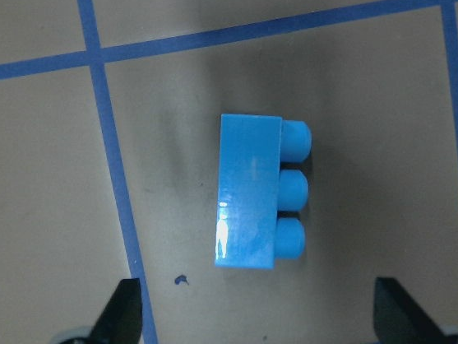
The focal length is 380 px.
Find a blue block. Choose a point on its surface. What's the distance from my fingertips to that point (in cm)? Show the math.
Where the fingertips would meet: pixel (260, 285), depth ≈ 16.0 cm
Blue block: pixel (255, 189), depth ≈ 22.7 cm
Ahead = object depth − fingertip depth = 22.7 − 16.0 = 6.7 cm
Right of the fingertips ≈ 0.2 cm
Down from the fingertips ≈ -3.3 cm
Distance = √(ahead² + right² + down²) = √(6.7² + 0.2² + (-3.3)²) = 7.5 cm
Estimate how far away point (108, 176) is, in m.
0.256
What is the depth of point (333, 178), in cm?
25.8
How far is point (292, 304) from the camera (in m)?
0.267
